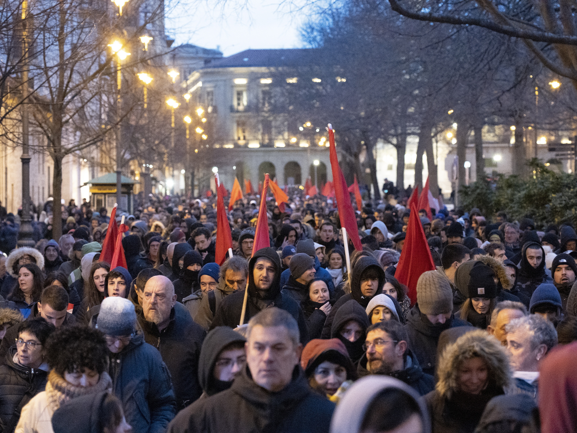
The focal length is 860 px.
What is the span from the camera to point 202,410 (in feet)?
11.7

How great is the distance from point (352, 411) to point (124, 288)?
15.0 ft

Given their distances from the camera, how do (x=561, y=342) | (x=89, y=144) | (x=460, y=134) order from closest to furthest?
(x=561, y=342) < (x=89, y=144) < (x=460, y=134)

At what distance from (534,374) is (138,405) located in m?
2.18

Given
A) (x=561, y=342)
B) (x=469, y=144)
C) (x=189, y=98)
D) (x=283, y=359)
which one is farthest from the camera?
(x=469, y=144)

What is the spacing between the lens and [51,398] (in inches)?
161

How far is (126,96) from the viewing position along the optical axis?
2810cm

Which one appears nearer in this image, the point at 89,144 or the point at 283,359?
the point at 283,359

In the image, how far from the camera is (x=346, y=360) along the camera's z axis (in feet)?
14.6

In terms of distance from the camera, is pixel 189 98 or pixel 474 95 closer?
pixel 474 95

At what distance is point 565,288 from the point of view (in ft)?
27.3

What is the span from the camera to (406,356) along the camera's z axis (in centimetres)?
476

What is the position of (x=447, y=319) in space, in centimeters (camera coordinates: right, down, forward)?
(108, 69, 582)

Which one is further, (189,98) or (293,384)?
(189,98)

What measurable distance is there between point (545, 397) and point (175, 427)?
152cm

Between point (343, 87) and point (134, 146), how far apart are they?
10.5 meters

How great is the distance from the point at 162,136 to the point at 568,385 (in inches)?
1677

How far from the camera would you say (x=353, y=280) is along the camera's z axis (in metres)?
7.04

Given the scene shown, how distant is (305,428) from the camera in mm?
3442

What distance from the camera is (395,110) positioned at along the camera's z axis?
33865mm

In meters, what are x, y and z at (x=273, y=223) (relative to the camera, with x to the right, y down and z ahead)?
(-0.30, 0.13, 16.75)

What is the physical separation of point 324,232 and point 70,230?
785 cm

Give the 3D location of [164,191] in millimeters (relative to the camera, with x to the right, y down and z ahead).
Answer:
(-11205, -2266, 77946)
